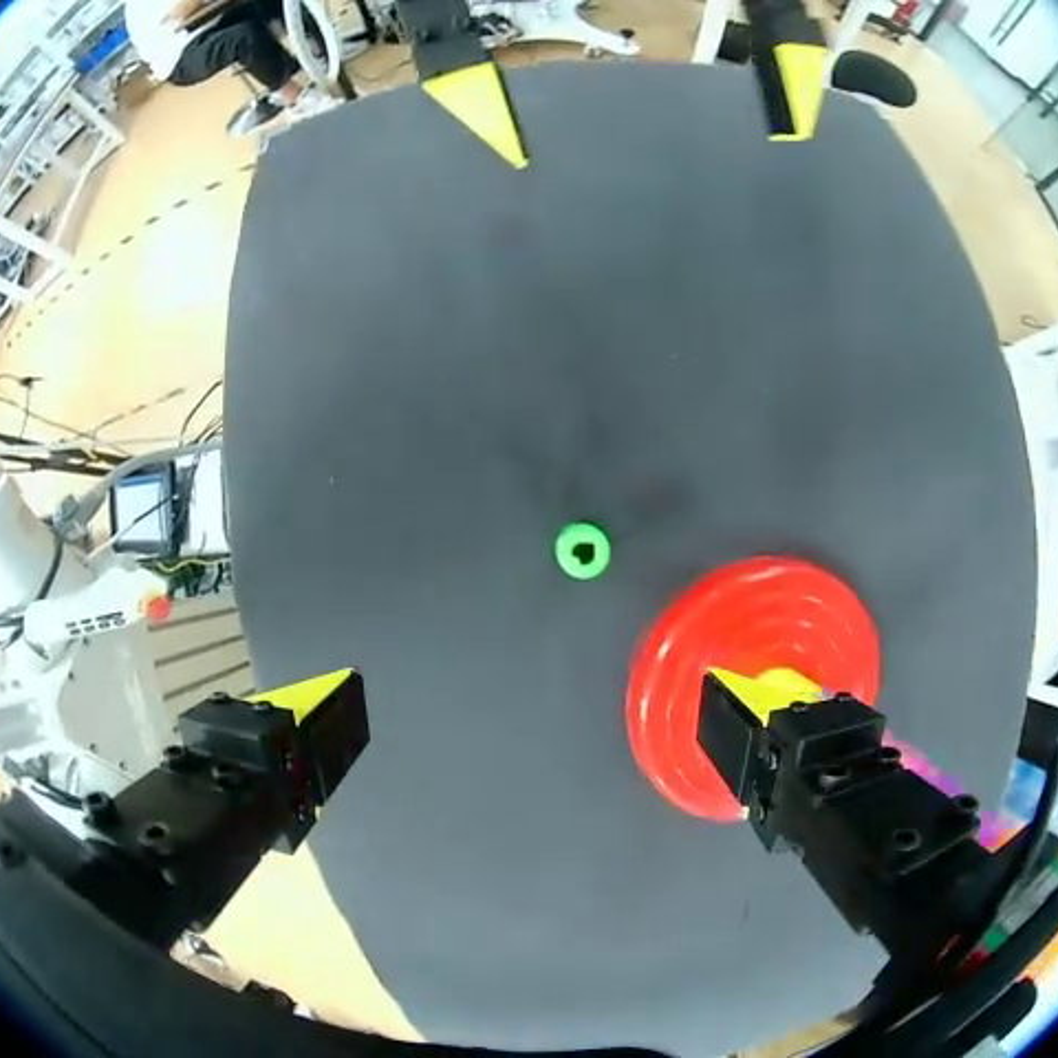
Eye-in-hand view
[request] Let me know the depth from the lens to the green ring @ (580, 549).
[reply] 216 mm
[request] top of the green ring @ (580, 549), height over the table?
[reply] 52 mm
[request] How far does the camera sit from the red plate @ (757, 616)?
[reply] 237 mm
